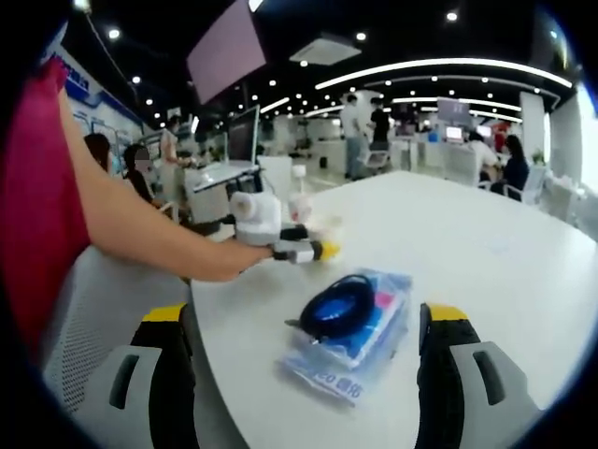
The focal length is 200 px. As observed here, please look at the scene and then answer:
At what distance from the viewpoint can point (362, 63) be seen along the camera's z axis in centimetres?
332.9

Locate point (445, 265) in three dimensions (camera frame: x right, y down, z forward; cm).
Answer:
(28.0, 8.7, 31.2)

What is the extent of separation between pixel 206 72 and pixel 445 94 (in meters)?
5.71

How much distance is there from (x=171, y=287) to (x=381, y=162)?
3.08 m

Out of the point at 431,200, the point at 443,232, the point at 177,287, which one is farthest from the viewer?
the point at 431,200

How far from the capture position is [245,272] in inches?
14.91

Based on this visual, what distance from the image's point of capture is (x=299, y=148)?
5.03 meters

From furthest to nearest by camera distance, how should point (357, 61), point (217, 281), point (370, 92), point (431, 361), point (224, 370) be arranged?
point (370, 92), point (357, 61), point (217, 281), point (224, 370), point (431, 361)

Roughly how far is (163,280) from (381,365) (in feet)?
1.22

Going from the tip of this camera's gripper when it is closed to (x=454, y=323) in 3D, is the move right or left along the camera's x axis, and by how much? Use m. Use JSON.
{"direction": "right", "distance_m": 0.063}

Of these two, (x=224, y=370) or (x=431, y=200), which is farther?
(x=431, y=200)

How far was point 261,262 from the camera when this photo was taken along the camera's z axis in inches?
16.05

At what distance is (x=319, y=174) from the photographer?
4721 millimetres

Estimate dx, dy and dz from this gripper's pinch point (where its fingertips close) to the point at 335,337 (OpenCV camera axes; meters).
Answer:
(0.025, 0.074, 0.065)

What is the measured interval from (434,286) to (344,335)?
19.4cm

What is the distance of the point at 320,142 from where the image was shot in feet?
16.17

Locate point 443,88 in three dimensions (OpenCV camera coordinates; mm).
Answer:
(3721, -3515, 3361)

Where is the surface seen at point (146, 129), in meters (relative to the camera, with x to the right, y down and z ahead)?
(-3.792, -2.216, 3.300)

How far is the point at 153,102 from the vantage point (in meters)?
2.97

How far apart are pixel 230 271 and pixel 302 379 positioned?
0.573 feet

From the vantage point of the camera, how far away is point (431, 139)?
385.5 cm

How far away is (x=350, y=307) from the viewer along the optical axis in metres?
0.22

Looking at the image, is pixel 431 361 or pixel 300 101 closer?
pixel 431 361

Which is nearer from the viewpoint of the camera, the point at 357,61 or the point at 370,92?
the point at 357,61

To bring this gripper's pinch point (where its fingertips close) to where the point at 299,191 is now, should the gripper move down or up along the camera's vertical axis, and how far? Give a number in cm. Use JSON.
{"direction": "up", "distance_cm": 11.8}

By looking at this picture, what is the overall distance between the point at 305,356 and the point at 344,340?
0.05 metres

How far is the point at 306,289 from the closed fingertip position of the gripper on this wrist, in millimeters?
202
